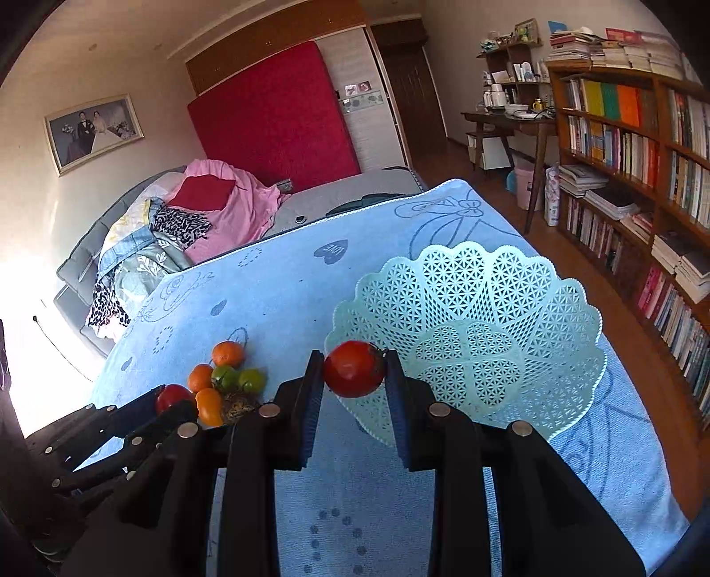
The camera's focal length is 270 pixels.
pixel (384, 337) camera distance: 0.25 metres.
camera depth of pixel (346, 516): 0.15 metres.
pixel (294, 451) depth estimate: 0.06 metres.
pixel (452, 124) range from camera: 3.94 metres.
depth to pixel (416, 138): 4.65 metres.
pixel (297, 63) z-depth: 2.17 metres.
estimated 3D distance, pixel (384, 337) to pixel (346, 516): 0.16 metres.
camera range to pixel (487, 149): 2.22 metres.
